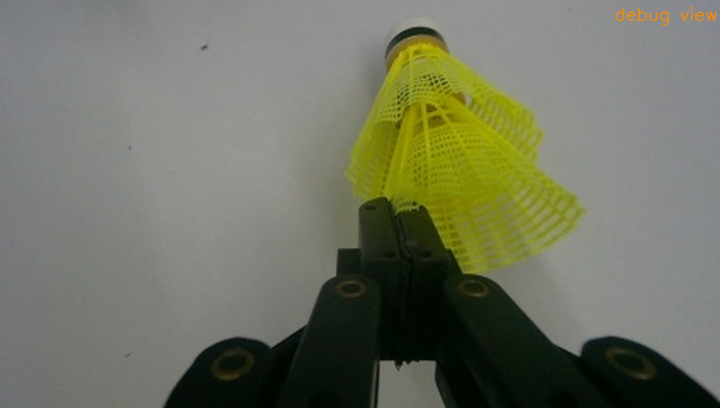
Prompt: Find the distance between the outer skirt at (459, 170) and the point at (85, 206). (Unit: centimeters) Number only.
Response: 13.6

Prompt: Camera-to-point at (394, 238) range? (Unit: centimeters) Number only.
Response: 8.6

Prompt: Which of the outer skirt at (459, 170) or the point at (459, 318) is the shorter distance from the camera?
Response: point at (459, 318)

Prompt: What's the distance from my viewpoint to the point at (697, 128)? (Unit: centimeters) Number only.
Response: 18.6

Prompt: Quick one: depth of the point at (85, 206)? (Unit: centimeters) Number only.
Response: 13.6

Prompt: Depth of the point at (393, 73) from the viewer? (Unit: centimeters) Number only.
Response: 12.8

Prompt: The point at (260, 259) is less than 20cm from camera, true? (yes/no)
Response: Yes

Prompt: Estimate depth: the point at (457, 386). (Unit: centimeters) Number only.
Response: 6.8

